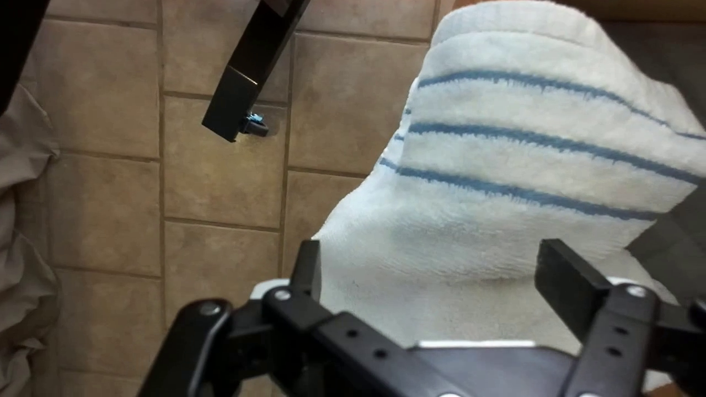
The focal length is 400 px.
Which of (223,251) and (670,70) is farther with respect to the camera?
(223,251)

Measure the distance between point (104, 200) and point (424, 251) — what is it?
1.055 m

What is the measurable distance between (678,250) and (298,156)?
757mm

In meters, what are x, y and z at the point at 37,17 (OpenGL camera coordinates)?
(-0.226, 0.130, -0.288)

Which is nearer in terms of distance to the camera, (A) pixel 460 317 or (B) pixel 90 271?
(A) pixel 460 317

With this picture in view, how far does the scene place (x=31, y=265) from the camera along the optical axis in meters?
1.053

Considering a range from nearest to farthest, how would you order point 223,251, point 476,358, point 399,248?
1. point 476,358
2. point 399,248
3. point 223,251

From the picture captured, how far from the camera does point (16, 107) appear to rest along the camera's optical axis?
0.945 meters

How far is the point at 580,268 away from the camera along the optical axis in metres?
0.132

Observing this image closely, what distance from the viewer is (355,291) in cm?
22.9

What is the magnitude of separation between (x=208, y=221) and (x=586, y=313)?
0.982m

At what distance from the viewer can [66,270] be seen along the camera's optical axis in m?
1.069

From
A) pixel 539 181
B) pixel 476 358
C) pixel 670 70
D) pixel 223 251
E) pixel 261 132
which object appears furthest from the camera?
pixel 223 251

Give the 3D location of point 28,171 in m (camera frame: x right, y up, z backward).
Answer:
(-0.788, 0.072, -0.975)

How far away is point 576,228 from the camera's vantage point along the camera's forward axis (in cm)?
17.6

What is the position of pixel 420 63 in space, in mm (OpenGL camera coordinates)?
(140, 302, -889)

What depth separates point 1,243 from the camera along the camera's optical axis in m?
0.979

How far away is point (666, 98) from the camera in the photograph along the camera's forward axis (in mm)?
205

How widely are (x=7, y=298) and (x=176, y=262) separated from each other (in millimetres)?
422

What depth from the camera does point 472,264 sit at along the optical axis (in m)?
0.184

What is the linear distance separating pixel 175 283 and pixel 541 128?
1.073 m

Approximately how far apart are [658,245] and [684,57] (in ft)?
0.473
